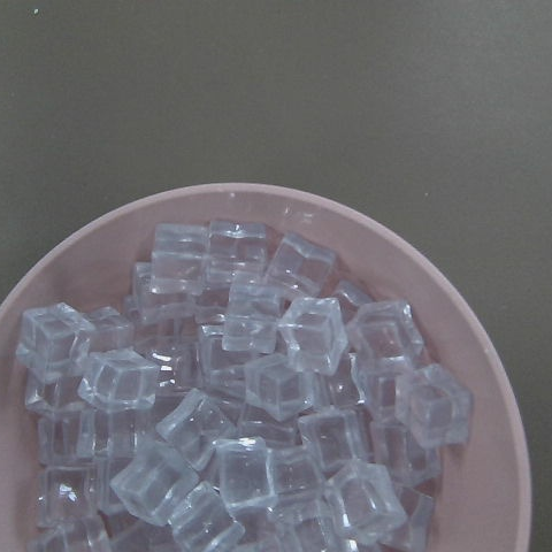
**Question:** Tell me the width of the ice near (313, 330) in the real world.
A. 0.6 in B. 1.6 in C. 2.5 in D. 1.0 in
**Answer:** D.

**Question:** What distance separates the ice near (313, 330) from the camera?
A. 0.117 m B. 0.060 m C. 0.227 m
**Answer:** C.

